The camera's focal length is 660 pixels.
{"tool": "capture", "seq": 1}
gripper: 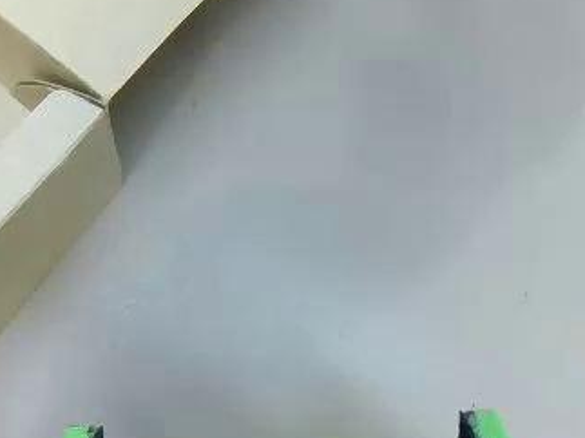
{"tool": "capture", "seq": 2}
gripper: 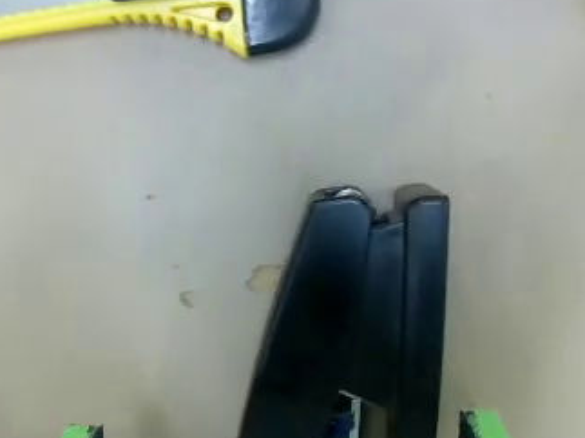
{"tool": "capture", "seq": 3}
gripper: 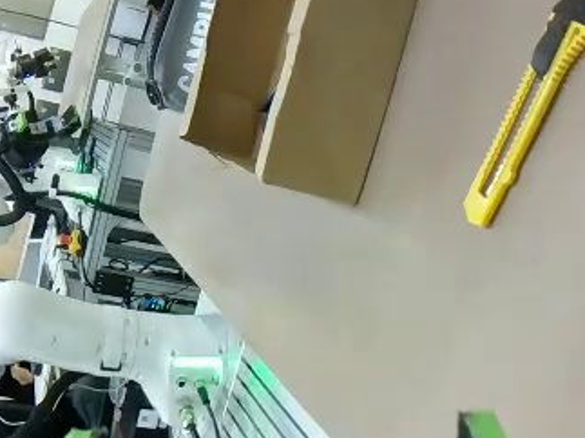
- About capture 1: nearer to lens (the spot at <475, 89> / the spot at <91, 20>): the spot at <91, 20>
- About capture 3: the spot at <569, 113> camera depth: 33 cm
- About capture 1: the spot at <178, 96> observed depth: 27 cm
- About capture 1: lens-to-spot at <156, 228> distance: 26 cm
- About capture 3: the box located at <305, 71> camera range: 45 cm
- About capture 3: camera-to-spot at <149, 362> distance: 96 cm
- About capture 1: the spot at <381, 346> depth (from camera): 26 cm
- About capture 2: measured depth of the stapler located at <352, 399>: 16 cm
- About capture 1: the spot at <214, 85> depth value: 27 cm
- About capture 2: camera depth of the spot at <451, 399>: 19 cm
